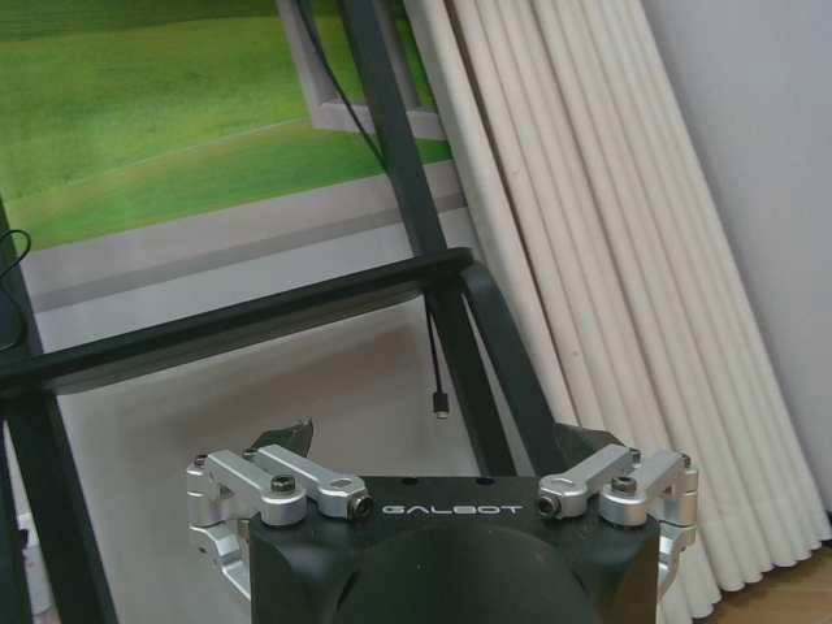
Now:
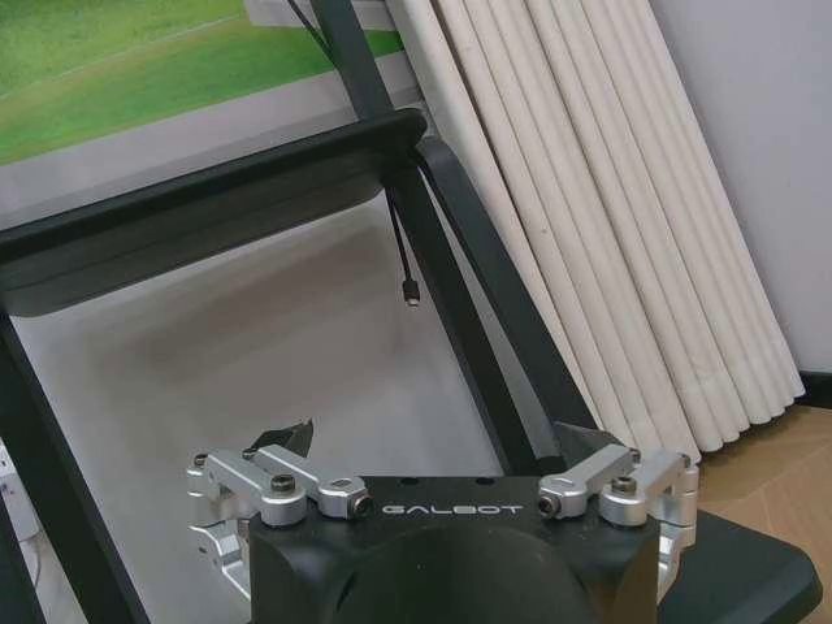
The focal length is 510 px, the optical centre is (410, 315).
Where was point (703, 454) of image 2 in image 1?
[723, 593]
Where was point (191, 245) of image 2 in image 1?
[236, 344]
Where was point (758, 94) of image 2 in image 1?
[794, 238]
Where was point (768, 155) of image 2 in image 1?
[802, 296]
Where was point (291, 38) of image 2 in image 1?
[347, 141]
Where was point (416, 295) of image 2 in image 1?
[446, 408]
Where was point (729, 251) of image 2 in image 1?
[758, 384]
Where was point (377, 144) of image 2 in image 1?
[425, 277]
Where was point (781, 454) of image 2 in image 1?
[807, 605]
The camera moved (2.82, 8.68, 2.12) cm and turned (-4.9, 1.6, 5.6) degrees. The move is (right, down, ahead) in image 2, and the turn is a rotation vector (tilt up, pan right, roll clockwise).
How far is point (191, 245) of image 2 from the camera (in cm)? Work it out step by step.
In image 1: (236, 344)
Lens distortion: small
With the camera's turn undone = (236, 344) rotated by (4.9, -1.6, -5.6) degrees = (222, 318)
Parallax in y = 318 - 245 = 73 px
Pixels from centre = 318 - 315 = 3 px
Depth = (focal length * move down - pixels from centre * move ahead) / parallax = (510 * 8.68 - 3 * 2.12) / 73 = (4426.8 - 6.36) / 73 = 4420.44 / 73 = 60.6 cm
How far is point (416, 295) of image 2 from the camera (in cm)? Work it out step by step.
In image 1: (446, 408)
Lens distortion: small
With the camera's turn undone = (446, 408) rotated by (4.9, -1.6, -5.6) degrees = (438, 360)
Parallax in y = 360 - 295 = 65 px
Pixels from centre = 360 - 315 = 45 px
Depth = (focal length * move down - pixels from centre * move ahead) / parallax = (510 * 8.68 - 45 * 2.12) / 65 = (4426.8 - 95.4) / 65 = 4331.4 / 65 = 66.6 cm
